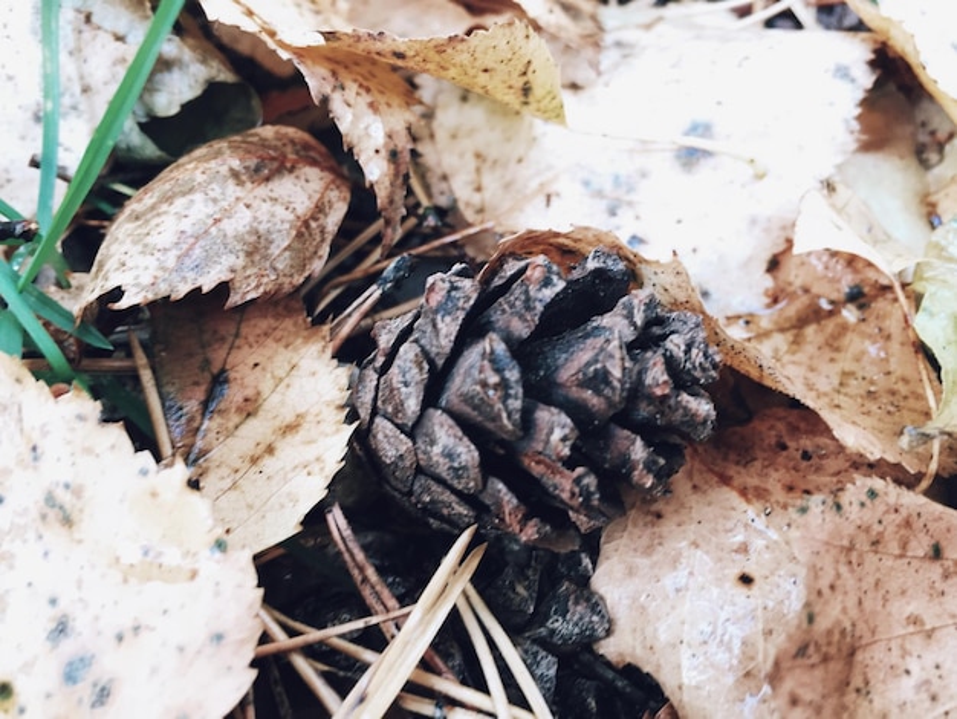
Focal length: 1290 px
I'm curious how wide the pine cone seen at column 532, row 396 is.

About 3.1cm.

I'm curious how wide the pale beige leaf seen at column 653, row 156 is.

About 3.7cm.

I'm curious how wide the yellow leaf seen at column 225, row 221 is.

About 1.8cm.

